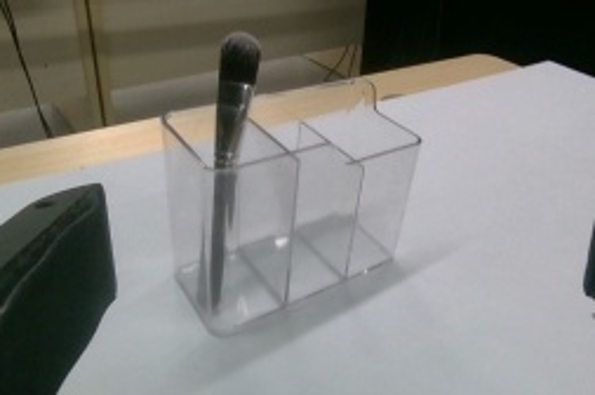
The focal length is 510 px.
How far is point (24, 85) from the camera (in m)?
1.330
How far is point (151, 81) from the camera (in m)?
1.577
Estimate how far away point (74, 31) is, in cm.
135.9
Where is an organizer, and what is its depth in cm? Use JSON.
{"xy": [306, 203], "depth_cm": 24.5}
